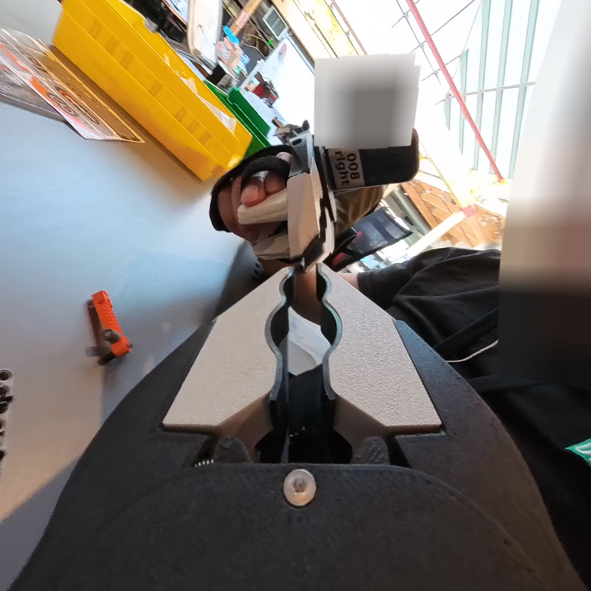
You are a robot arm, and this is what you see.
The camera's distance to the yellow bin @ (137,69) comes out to 17 in.
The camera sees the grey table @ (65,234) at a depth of 9 in.
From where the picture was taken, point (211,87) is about 31 in away.
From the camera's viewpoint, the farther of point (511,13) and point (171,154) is point (511,13).
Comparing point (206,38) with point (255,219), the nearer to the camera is point (255,219).
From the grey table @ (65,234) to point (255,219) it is 6 in.
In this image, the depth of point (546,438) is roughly 8 in.
